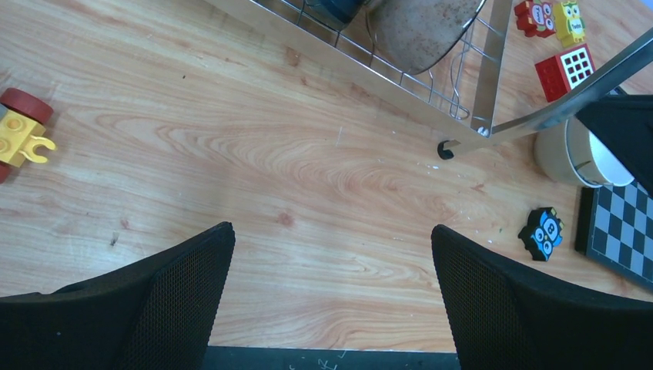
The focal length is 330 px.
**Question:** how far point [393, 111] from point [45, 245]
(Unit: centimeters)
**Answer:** My estimate is 34 cm.

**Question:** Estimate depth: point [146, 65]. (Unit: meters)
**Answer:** Somewhere near 0.28 m.

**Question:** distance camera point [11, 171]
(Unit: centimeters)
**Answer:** 23 cm or so.

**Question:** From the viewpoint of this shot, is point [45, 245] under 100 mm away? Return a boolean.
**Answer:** False

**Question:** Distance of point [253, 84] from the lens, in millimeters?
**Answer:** Roughly 316 mm from the viewpoint.

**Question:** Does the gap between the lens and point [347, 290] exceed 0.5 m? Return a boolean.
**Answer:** False

